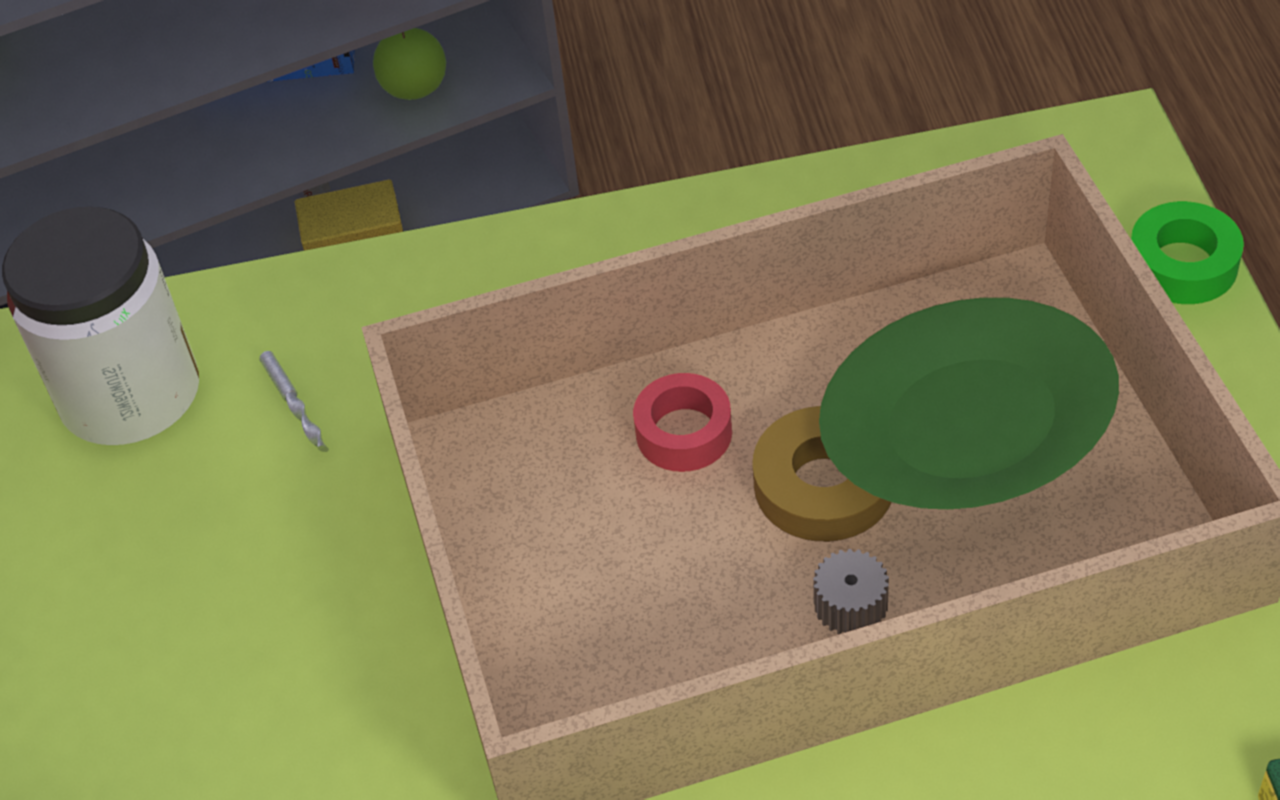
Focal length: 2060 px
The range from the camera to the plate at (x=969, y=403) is 1.0m.
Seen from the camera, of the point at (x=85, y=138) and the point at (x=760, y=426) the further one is the point at (x=85, y=138).
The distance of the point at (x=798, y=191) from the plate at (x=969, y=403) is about 0.2m.
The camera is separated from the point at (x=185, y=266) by 2.2m.
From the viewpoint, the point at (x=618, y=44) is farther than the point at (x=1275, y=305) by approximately 0.3m.
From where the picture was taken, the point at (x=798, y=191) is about 1.2m away.
